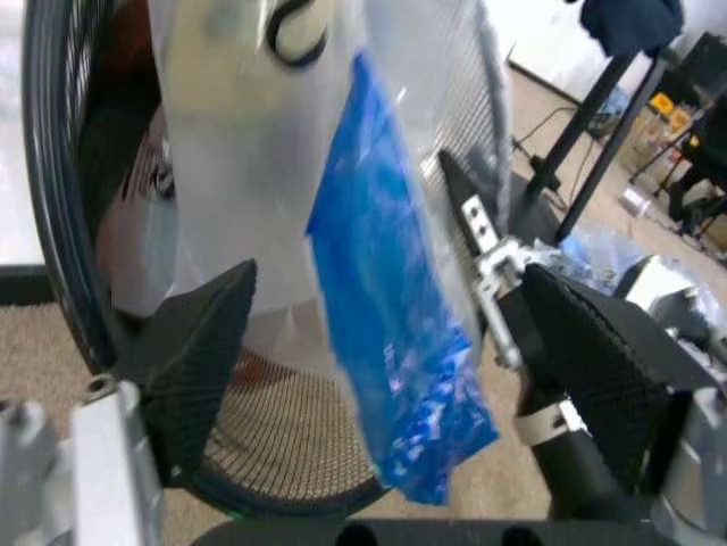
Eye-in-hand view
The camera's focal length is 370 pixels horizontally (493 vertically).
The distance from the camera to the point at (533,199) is 1248 mm.
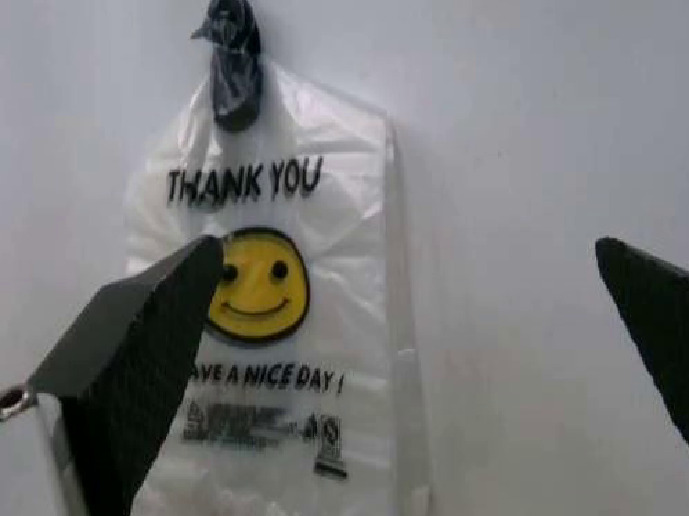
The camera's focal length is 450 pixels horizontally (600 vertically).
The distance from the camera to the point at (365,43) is 417 mm.
